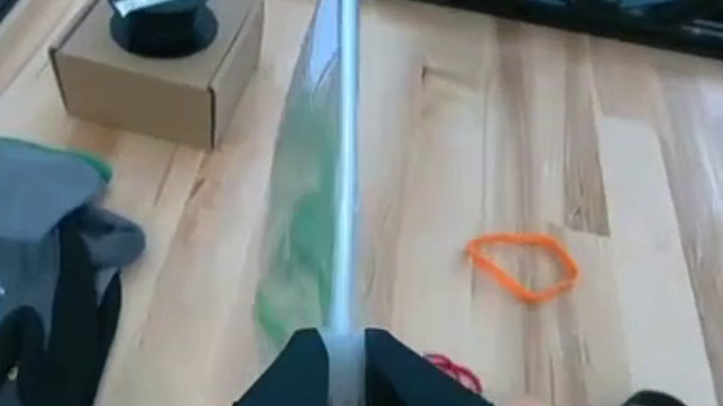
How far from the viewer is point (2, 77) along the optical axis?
1.341 feet

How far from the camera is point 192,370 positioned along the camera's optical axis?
300 mm

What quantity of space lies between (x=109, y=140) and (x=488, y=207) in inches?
9.73

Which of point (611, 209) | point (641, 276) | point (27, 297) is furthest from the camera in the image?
point (611, 209)

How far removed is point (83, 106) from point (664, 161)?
1.311 feet

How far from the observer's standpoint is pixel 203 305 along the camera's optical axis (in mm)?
326

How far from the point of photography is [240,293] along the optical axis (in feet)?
1.096

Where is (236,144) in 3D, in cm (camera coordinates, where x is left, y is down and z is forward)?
(8.3, -3.8, 40.7)

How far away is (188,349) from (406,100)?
0.247m

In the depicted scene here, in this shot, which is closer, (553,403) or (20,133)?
(553,403)

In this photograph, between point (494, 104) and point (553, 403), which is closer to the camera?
point (553, 403)

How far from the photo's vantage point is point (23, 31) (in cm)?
44.3

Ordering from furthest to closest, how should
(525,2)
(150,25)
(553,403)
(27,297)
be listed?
(525,2)
(150,25)
(553,403)
(27,297)

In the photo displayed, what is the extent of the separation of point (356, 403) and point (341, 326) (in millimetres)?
12

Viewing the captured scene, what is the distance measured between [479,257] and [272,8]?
27.1 cm

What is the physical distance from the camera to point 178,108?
0.376 meters

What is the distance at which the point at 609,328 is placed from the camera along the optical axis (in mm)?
363

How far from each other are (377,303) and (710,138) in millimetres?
303

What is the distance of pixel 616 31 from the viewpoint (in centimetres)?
55.3

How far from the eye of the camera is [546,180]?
0.433m

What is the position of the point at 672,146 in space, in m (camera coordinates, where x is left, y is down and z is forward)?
(-0.221, -0.039, 0.477)

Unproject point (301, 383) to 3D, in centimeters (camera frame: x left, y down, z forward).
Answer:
(0.8, 2.4, 7.9)

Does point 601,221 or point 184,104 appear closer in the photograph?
point 184,104
